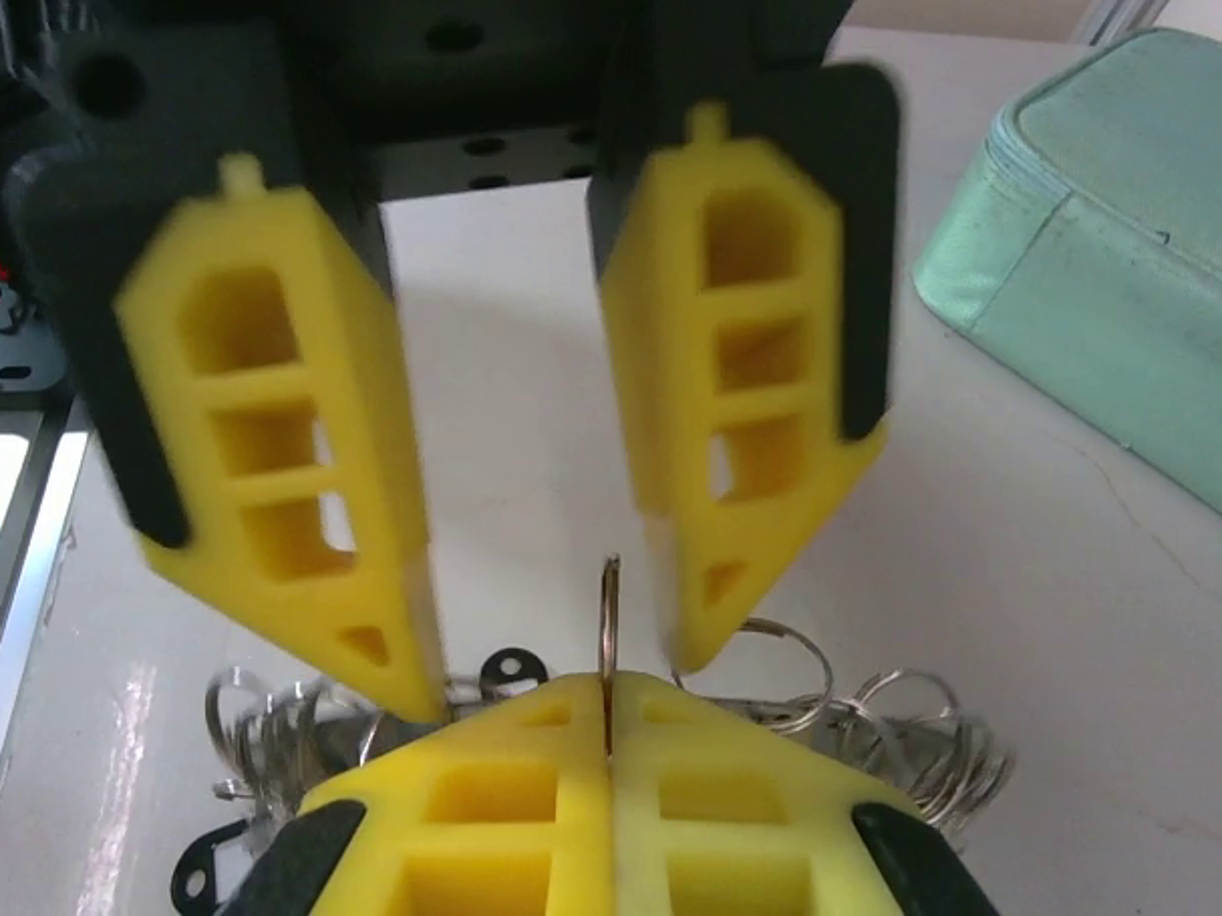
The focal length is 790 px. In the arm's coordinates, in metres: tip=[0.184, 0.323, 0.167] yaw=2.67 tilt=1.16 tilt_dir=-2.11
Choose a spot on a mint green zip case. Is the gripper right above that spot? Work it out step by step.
Mint green zip case: pixel (1088, 250)
Spot straight below the gripper: (512, 912)
Error right in the picture ≈ 0.215 m
Error up in the picture ≈ 0.235 m
Picture right, in the arm's axes = (cos(yaw), sin(yaw)) = (cos(2.67), sin(2.67)) = (-0.891, 0.454)
Picture up, in the arm's axes = (-sin(yaw), cos(yaw)) = (-0.454, -0.891)
Move = error right × picture right + error up × picture up = 0.215 × (-0.891, 0.454) + 0.235 × (-0.454, -0.891) = (-0.298, -0.112) m
Target = tip + move = (0.184, 0.323) + (-0.298, -0.112) = (-0.114, 0.211) m
Length of the move = √((-0.298)² + (-0.112)²) = 0.318 m
Lined up (within 0.02 m)? 0.318 ≥ 0.02, so no
